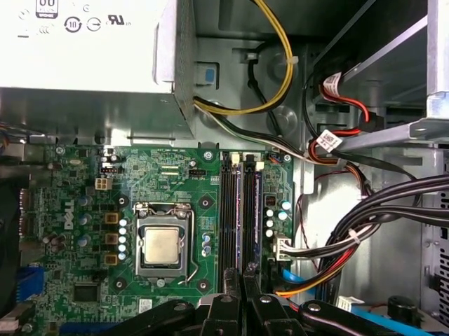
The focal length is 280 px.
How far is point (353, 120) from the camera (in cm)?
26.6
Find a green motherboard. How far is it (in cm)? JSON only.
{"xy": [85, 215], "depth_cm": 24.7}
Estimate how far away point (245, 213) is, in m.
0.248
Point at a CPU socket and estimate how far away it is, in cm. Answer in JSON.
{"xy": [164, 225], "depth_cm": 24.7}
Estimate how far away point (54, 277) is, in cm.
24.5
